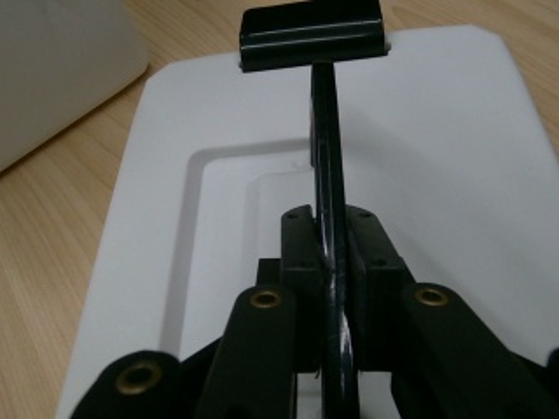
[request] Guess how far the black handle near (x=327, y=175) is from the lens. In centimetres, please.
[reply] 9.8 cm
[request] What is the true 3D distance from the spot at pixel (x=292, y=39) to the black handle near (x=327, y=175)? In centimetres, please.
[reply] 6.2 cm
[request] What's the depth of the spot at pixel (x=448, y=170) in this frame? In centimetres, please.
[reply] 16.8 cm
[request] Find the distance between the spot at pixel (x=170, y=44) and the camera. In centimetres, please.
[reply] 24.0 cm
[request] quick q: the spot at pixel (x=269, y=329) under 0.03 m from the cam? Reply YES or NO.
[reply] NO
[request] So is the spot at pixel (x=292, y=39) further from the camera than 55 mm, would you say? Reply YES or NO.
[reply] YES
